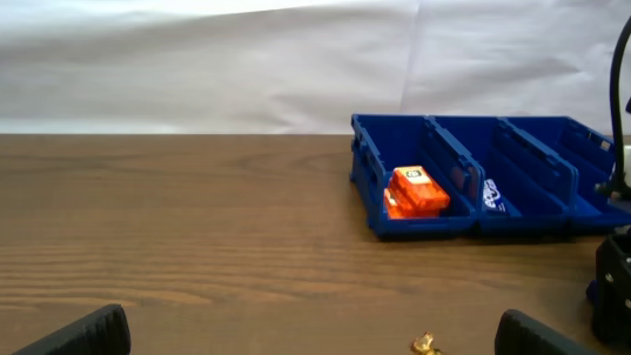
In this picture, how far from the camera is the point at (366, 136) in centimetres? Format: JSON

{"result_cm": 41.3}

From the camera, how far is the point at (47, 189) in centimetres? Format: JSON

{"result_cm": 44.0}

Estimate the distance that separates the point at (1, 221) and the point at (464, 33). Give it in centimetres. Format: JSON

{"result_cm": 62.3}

